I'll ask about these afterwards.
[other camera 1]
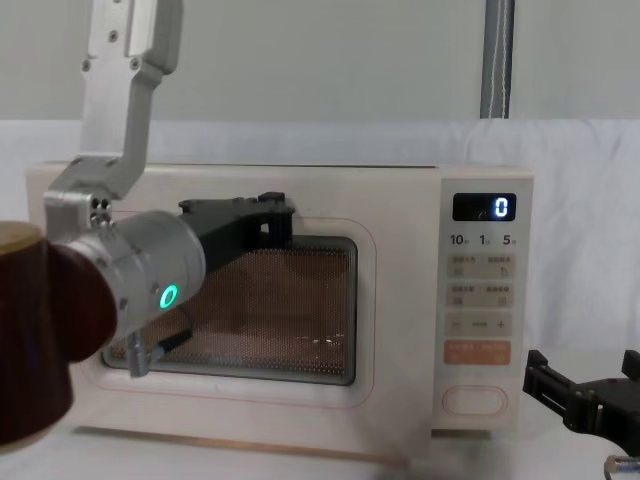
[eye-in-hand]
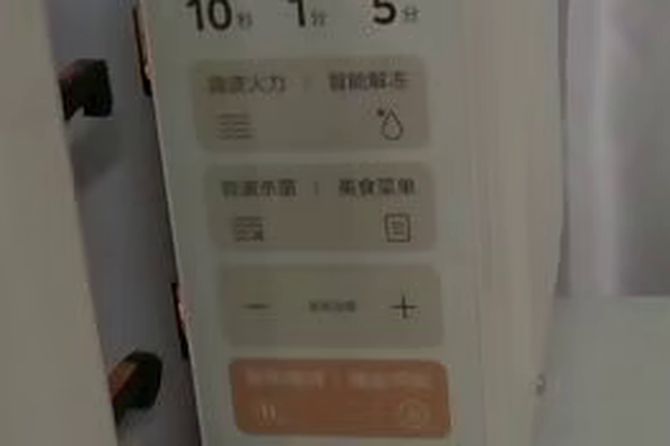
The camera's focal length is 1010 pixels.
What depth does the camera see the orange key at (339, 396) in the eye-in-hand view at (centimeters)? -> Approx. 26.1 cm.
